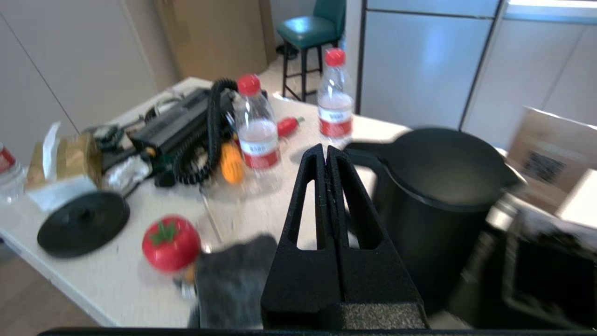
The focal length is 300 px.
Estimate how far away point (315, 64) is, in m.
2.704
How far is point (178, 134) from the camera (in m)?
0.593
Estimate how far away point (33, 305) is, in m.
1.206
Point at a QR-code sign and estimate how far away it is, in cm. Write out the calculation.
Location: (544, 168)
Endpoints: (539, 180), (547, 156)
Size in pixels = √((547 - 539)² + (180 - 156)²) = 25 px
Real size ≈ 3.8 cm
Distance = focal length · real size / size in pixels = 300 · 3.8 / 25 = 45.6 cm
